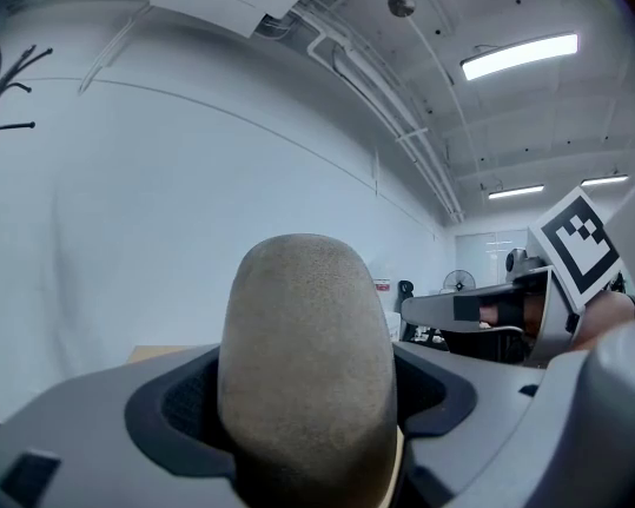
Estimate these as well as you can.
(1) How far does the point at x=469, y=205 lie from the point of view of this shot? Answer in cm. A rough figure will do. Say it as you would aloud.
Solution: Three hundred ninety-six centimetres.
(2) How far does the point at x=383, y=175 lie from the point of view of this shot? Answer in cm. A rough figure will do. Say it as you would aloud.
Solution: Two hundred eighteen centimetres.
(3) How far does the point at x=202, y=272 lie from the point of view of this shot? Answer in cm. A rough figure will do. Say it as you would aloud.
Solution: Eighty-four centimetres.
(4) How far does the point at x=279, y=248 lie from the point of view of this shot? Answer in cm. A rough figure will do. Say it as you would aloud.
Solution: Ten centimetres.
(5) How far does the point at x=421, y=126 lie from the point of view of this shot? Answer in cm. A rough figure will do. Say it as you would aloud.
Solution: One hundred seventy-one centimetres.
(6) How far does the point at x=428, y=250 lie from the point of view of this shot? Answer in cm. A rough figure will do. Say it as you would aloud.
Solution: Three hundred seventeen centimetres.
(7) What depth does the camera see the point at x=315, y=208 at? Answer in cm. A rough figure will do. Say it as you would aloud.
Solution: One hundred thirty-eight centimetres.
(8) For the log: distance between the point at x=383, y=175 and the point at x=428, y=250? Answer in cm. A rough figure will do. Say it as you would aloud.
Solution: One hundred eighty-eight centimetres.
